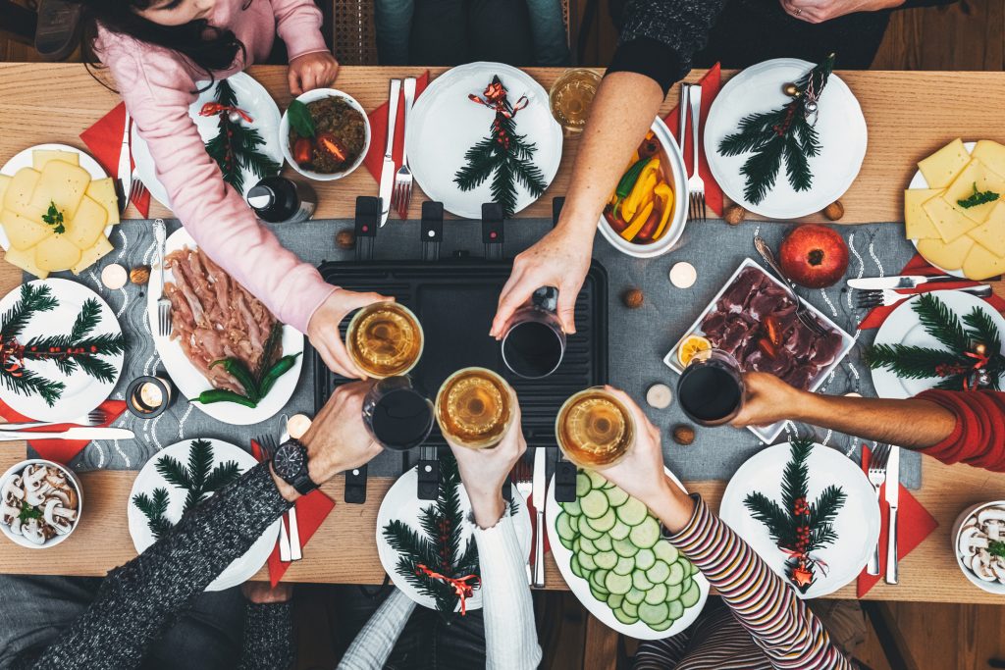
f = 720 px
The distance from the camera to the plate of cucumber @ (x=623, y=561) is 46.2in.
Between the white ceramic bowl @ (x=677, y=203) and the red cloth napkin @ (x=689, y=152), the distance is 4.6in.
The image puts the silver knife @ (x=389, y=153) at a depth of 46.3in.
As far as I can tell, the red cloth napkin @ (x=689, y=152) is 45.8in from the camera.
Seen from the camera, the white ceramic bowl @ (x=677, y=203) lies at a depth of 43.4in.
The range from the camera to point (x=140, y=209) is 46.9in.
